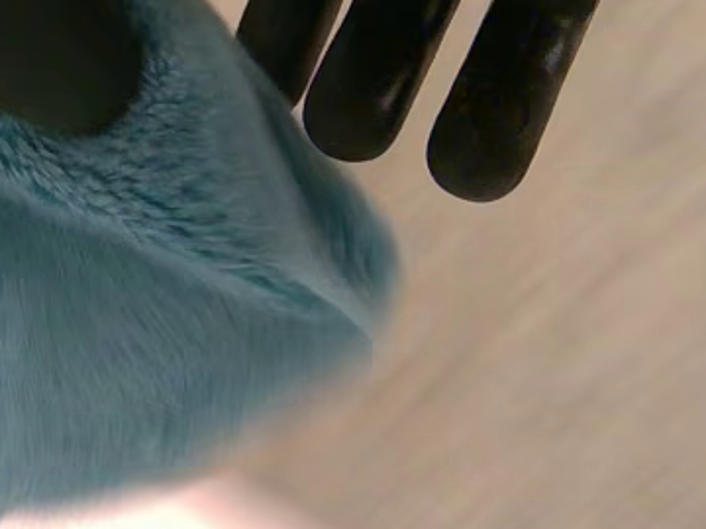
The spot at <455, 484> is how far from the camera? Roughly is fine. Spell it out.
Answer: Fifty-eight centimetres.
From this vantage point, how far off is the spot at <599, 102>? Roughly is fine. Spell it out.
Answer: Fifty-four centimetres.
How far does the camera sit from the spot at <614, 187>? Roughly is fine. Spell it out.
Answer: Fifty-four centimetres.
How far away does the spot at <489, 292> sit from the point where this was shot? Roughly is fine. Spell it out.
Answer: Fifty-seven centimetres.
